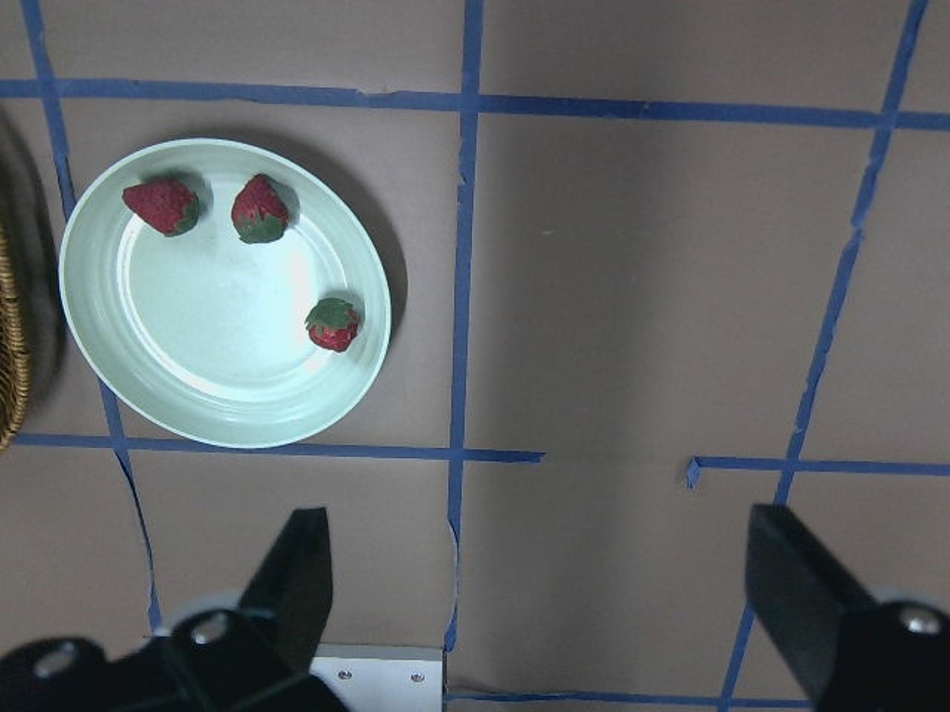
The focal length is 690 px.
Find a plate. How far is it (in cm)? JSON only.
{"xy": [186, 322], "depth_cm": 43.8}
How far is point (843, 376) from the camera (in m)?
0.461
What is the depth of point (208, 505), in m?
0.505
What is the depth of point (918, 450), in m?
0.486
